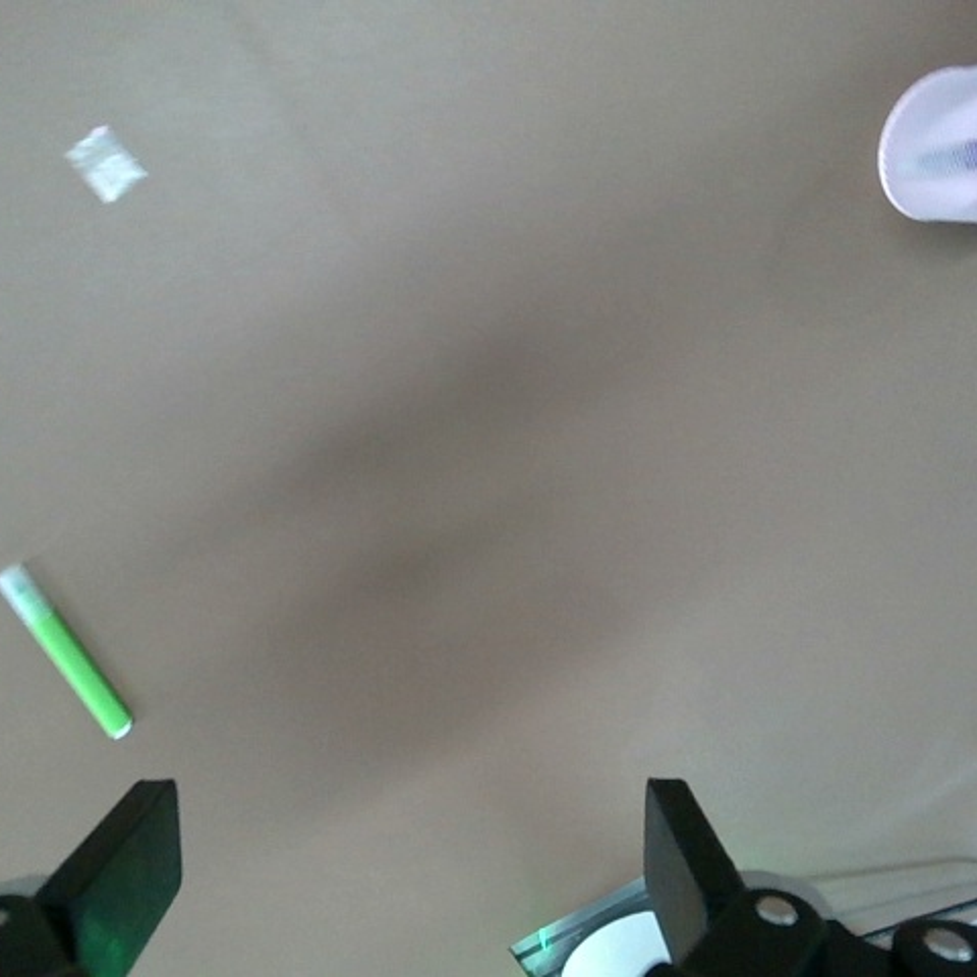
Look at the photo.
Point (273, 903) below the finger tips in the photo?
yes

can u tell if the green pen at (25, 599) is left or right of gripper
left

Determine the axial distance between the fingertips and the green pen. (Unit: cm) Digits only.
31.1

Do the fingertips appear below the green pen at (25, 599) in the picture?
yes

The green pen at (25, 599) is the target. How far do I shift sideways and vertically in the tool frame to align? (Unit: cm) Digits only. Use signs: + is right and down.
-25.7, 2.7

